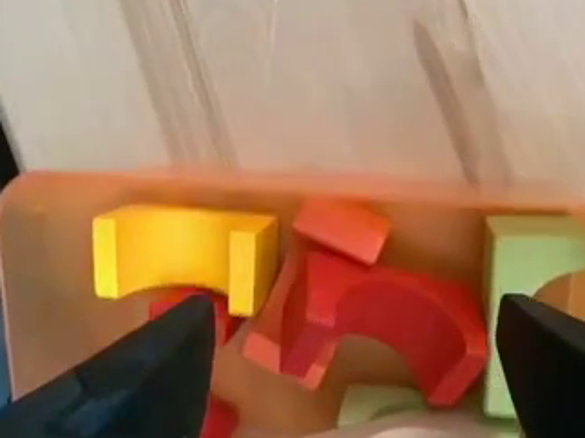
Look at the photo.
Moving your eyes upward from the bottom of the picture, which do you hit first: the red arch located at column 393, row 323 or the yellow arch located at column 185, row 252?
the red arch
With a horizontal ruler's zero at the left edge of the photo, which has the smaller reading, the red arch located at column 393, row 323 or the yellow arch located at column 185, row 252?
the yellow arch
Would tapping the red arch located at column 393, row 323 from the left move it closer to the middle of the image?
no
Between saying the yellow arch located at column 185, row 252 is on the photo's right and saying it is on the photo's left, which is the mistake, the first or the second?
the first
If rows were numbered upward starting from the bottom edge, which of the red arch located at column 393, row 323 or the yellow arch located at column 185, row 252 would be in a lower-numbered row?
the red arch
